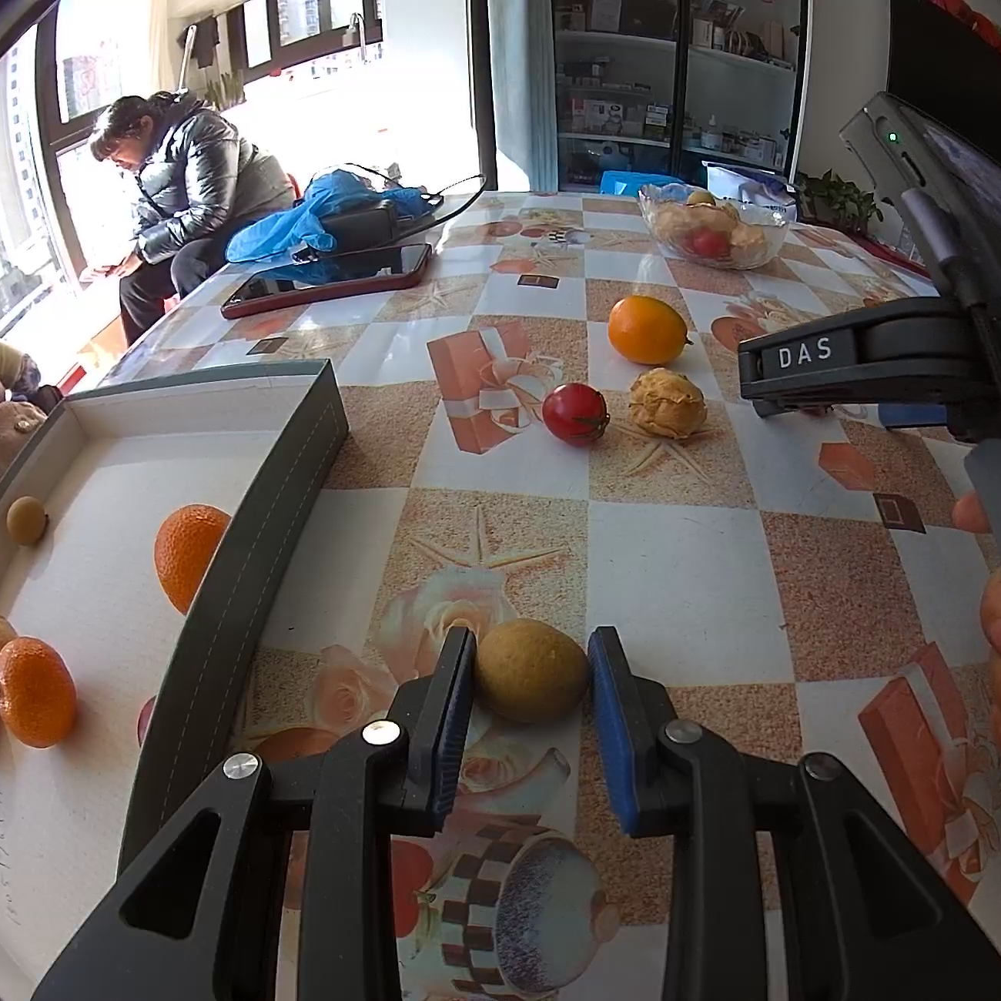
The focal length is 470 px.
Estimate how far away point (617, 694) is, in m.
0.088
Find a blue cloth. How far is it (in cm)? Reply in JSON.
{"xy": [333, 192], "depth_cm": 30.6}
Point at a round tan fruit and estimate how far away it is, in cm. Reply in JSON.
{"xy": [530, 672], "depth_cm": 10.4}
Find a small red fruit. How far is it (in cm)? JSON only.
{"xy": [573, 411], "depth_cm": 16.6}
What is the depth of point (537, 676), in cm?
10.4
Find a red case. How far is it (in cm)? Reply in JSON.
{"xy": [359, 286], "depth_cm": 27.7}
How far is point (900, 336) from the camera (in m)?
0.078
